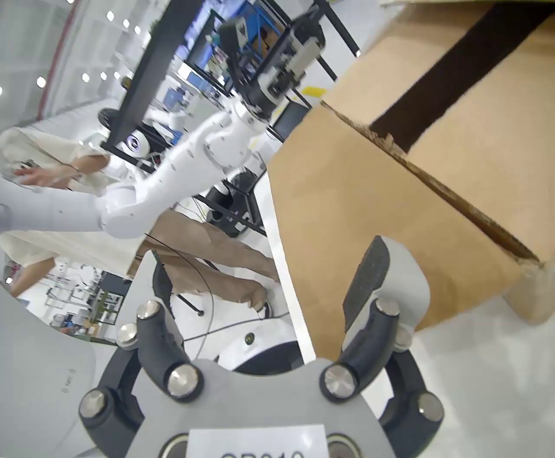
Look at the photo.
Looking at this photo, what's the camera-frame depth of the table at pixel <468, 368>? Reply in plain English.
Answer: Roughly 0.187 m from the viewpoint.
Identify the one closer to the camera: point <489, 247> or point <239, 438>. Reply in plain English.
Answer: It looks like point <239, 438> is nearer.
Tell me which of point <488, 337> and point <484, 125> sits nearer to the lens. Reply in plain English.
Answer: Point <484, 125>, it seems.
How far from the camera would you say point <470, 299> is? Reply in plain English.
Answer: It's roughly 0.102 m from the lens.
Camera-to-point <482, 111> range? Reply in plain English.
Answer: Close to 0.124 m.
